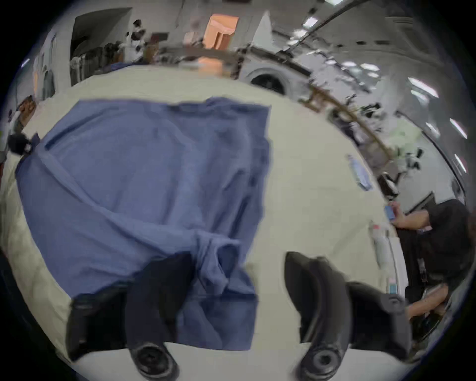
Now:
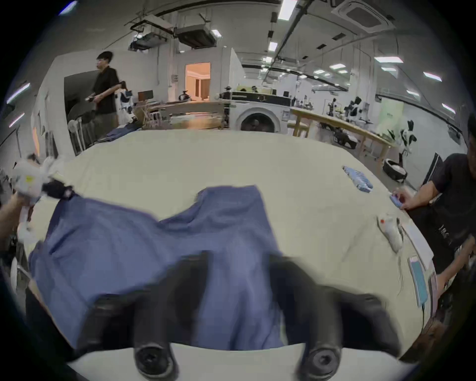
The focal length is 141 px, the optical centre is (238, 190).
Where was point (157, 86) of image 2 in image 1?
[174, 29]
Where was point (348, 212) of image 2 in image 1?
[344, 202]
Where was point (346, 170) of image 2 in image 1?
[350, 159]
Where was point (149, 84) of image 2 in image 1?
[166, 25]
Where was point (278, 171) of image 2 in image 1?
[277, 130]
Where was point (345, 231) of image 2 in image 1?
[337, 222]
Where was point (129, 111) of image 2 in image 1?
[137, 50]
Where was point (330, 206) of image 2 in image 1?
[327, 188]
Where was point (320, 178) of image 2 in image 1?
[322, 155]
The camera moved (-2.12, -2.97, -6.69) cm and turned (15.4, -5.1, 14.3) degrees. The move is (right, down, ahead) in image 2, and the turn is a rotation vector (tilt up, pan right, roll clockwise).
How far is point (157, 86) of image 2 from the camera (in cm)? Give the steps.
Same point in image 1: (174, 29)
Lens distortion: too large to triangulate
Depth ≈ 411.3 cm
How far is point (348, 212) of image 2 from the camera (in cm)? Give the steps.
Same point in image 1: (344, 202)
Lens distortion: too large to triangulate
Depth ≈ 30.7 cm
